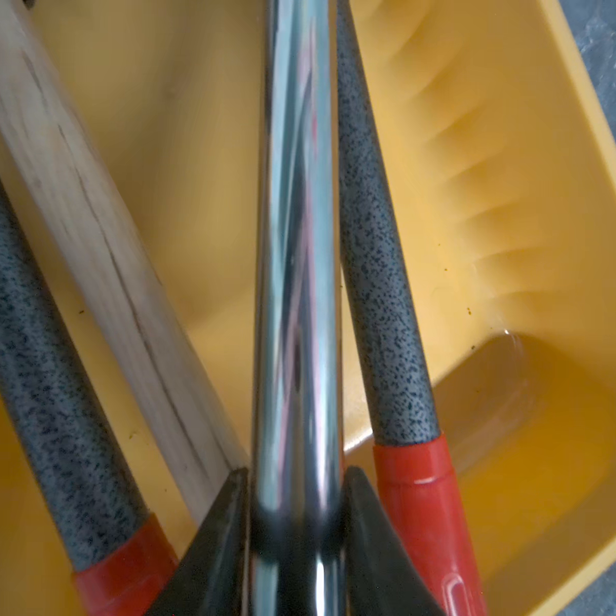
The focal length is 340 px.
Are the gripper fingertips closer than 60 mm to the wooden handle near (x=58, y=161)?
No

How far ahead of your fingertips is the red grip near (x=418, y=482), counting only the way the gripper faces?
0.9 cm

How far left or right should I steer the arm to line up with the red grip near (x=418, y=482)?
3.9 cm right

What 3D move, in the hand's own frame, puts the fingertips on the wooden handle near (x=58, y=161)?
7.9 cm left, 7.5 cm up, 6.1 cm forward

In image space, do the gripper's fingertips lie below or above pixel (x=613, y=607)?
Above

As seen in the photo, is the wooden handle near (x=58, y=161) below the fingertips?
No

